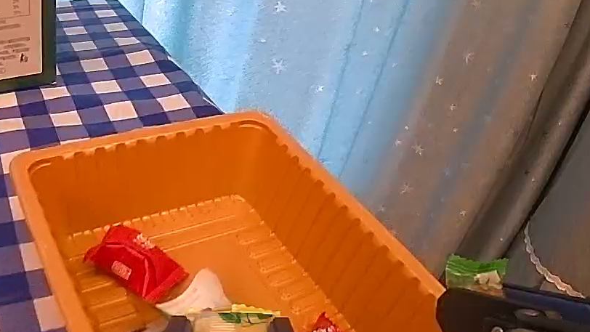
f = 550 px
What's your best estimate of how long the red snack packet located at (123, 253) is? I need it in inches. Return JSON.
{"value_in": 2.3}

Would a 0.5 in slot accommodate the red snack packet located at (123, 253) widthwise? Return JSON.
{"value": false}

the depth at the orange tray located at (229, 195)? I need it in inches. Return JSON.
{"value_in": 18.1}

